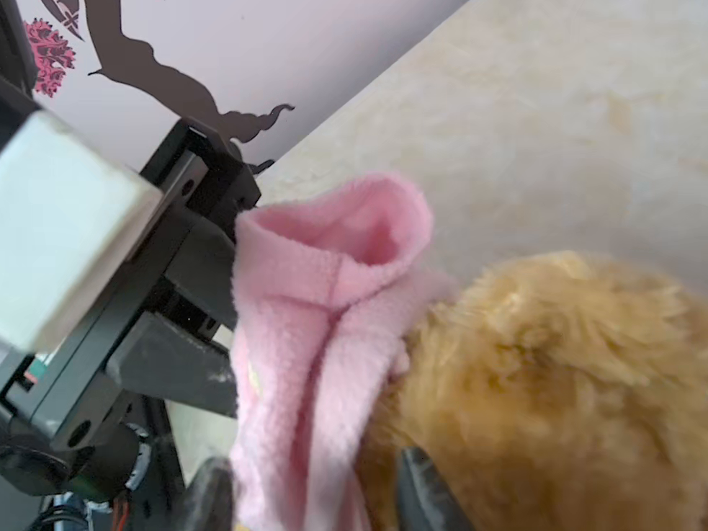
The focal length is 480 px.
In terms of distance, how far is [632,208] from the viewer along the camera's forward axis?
41.2 cm

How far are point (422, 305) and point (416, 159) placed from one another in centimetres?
44.7

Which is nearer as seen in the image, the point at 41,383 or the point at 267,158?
the point at 41,383

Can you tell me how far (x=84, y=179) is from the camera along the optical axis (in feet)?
0.23

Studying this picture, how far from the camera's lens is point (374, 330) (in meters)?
0.12

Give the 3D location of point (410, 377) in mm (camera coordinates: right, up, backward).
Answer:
(12, -22, -112)

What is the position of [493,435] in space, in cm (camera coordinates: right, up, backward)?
(2.7, -3.1, -10.5)

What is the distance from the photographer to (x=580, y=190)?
44.2cm

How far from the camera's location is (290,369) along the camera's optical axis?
4.66 inches

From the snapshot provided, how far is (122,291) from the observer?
136 millimetres

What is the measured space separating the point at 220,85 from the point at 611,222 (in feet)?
1.64

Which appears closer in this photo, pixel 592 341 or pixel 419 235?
pixel 592 341

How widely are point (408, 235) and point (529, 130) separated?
42.3 centimetres

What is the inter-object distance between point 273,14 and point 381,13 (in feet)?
0.57

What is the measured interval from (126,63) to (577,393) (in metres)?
0.63

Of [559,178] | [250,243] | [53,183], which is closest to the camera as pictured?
[53,183]

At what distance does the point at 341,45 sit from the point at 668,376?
0.69 m

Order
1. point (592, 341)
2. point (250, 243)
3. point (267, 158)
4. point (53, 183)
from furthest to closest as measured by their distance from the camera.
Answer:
point (267, 158), point (250, 243), point (592, 341), point (53, 183)

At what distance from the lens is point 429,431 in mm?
108

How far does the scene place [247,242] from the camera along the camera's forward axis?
4.89 inches

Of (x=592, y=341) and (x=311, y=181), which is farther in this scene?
(x=311, y=181)

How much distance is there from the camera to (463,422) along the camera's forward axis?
0.349ft

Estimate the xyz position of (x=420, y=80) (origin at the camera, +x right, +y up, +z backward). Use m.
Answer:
(0.087, 0.234, -0.634)
